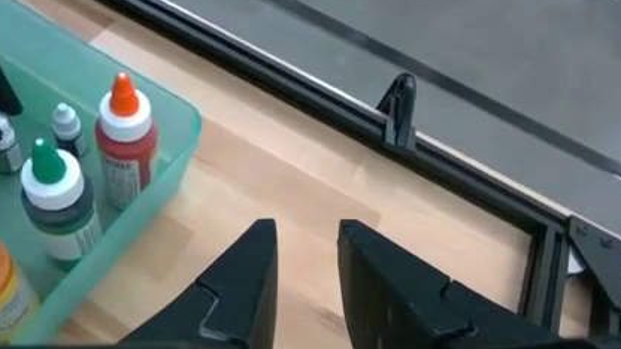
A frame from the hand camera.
The distance from the camera to the spot at (366, 313) comes out to 0.09 m.
The depth of the spot at (497, 206) exceeds that of the spot at (423, 340) by 0.33 m.
Along the camera's viewing axis, the spot at (388, 143) is 0.39 m out.
Between the spot at (44, 2) and the spot at (557, 133), the lens is nearest to the spot at (44, 2).
The spot at (172, 63) is at a depth of 0.40 m.
